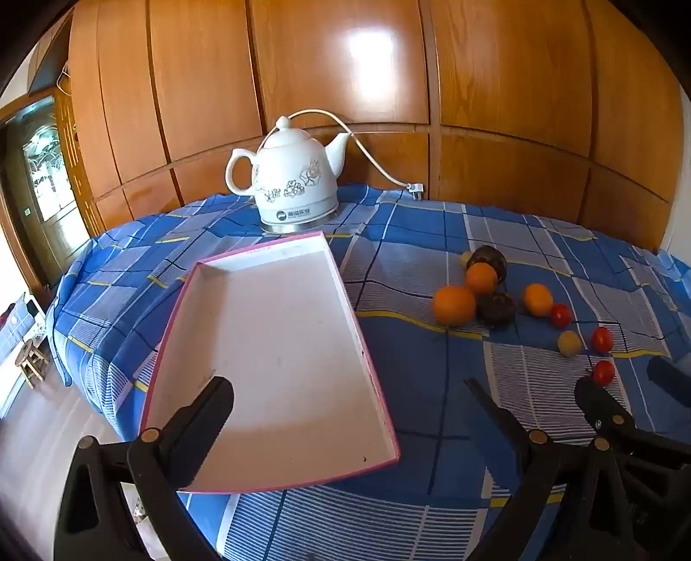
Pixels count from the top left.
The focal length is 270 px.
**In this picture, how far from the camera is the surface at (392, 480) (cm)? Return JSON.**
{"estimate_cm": 14.2}

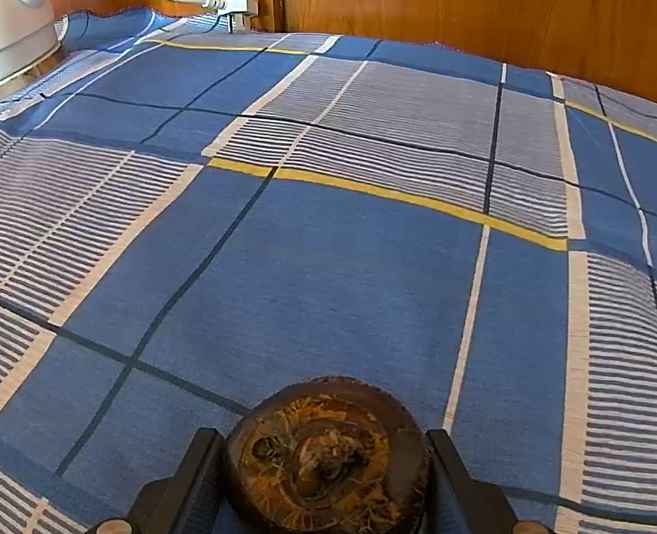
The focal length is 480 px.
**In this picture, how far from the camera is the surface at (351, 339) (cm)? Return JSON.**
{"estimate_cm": 14.4}

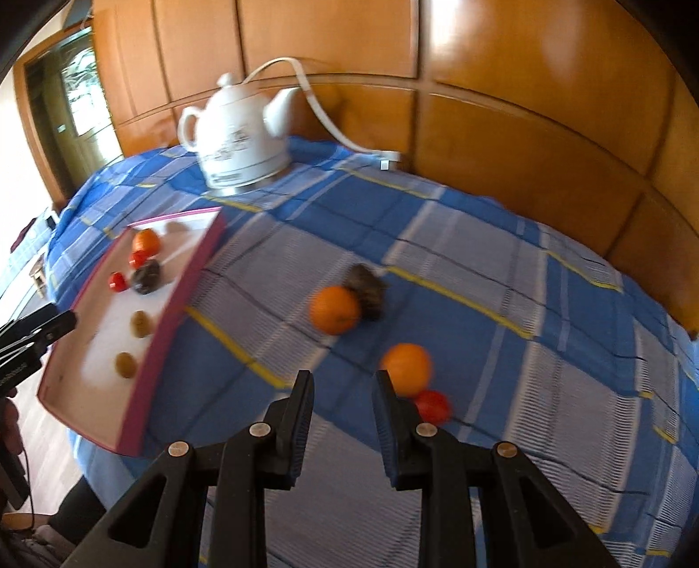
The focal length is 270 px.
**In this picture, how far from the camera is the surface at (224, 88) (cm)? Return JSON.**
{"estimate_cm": 30.4}

